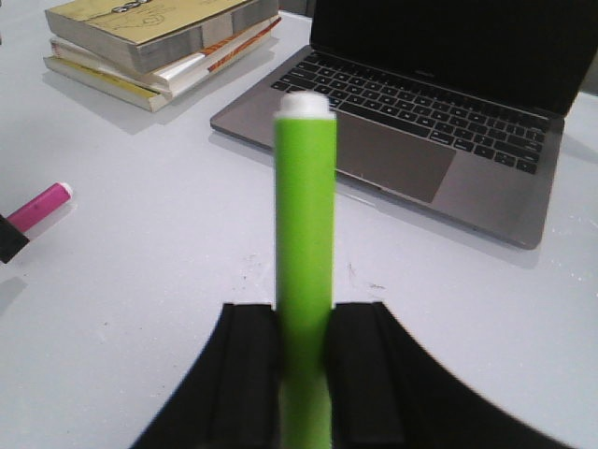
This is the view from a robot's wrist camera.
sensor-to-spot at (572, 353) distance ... 29.5 centimeters
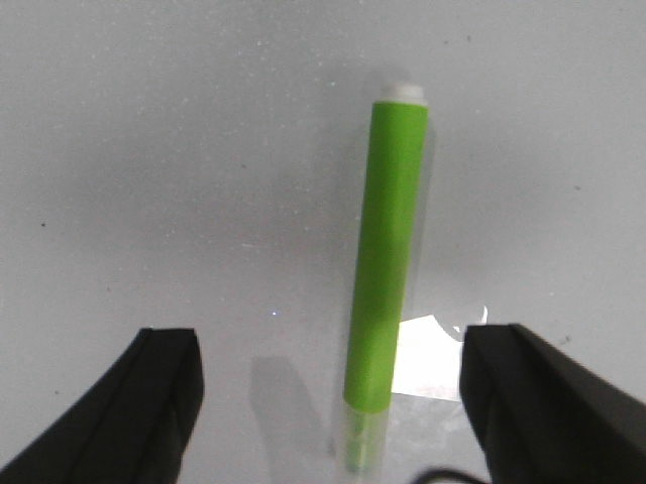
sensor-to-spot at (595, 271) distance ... 15.2 centimeters
